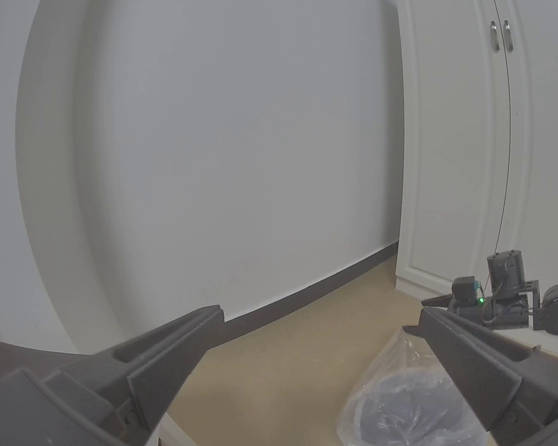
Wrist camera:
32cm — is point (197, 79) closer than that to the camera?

no

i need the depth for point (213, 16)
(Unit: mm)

around 476mm

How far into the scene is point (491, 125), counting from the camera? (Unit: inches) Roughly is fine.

around 17in

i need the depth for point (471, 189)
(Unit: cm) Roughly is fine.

around 54cm

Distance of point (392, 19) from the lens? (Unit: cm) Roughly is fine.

around 80cm

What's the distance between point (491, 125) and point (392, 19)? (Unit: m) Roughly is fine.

around 0.94m

